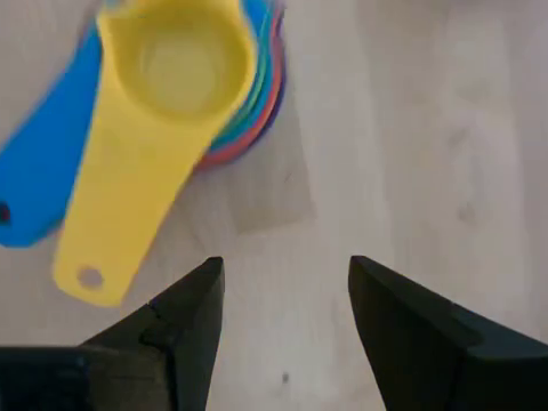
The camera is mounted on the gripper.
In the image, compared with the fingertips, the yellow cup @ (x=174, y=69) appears higher.
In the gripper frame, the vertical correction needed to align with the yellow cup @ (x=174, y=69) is 5.6 centimeters up.
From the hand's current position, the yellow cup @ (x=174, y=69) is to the left.
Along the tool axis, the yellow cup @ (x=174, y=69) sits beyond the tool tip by 5.1 centimeters.
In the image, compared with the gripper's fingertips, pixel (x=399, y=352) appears lower.
